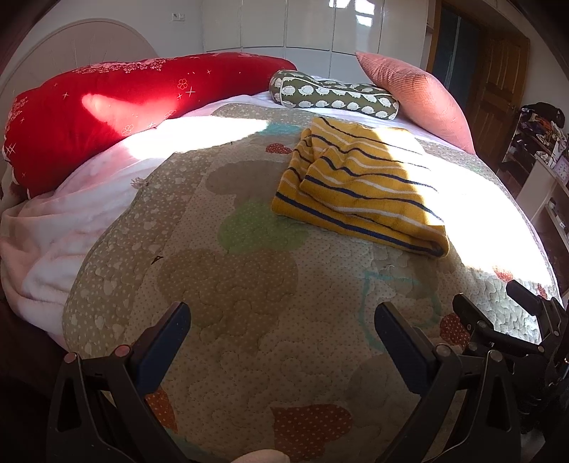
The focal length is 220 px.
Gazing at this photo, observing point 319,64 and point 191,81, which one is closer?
point 191,81

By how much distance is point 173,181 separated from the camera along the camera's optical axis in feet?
0.951

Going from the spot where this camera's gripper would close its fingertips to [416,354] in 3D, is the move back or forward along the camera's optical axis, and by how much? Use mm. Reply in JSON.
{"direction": "back", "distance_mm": 69}

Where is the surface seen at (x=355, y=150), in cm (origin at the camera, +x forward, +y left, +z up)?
(25.2, -9.3, 11.2)

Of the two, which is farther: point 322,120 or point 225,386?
point 322,120

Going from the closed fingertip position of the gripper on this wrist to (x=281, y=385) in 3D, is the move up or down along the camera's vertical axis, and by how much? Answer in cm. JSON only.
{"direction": "down", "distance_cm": 6.7}

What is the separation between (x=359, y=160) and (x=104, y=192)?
39.3 centimetres

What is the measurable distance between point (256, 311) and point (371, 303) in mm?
102

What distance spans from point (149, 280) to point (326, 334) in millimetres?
161

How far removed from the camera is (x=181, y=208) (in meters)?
0.253

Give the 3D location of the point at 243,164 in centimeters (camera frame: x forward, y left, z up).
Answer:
(32.1, 6.0, 11.6)

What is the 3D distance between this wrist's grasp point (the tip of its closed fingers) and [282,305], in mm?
48

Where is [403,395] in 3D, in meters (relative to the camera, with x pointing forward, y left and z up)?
(0.119, -0.095, -0.122)

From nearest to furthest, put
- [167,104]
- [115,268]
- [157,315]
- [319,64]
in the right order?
[157,315]
[115,268]
[167,104]
[319,64]

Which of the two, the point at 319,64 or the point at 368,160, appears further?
the point at 319,64

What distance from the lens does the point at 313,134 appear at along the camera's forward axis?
294 millimetres

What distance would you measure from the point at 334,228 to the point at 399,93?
1.837ft

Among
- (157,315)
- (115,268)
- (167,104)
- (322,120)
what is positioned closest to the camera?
(157,315)

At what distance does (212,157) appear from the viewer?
331 mm

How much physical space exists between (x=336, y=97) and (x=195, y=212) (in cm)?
54.0

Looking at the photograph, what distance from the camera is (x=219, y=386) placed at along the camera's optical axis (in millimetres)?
123

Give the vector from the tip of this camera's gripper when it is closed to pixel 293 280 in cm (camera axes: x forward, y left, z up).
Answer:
(6.3, -1.0, -0.2)

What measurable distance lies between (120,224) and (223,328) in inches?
7.65

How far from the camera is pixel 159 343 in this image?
0.070 metres

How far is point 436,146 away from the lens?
0.477 metres

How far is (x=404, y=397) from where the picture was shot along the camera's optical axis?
0.117 meters

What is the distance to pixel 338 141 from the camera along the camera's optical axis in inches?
10.50
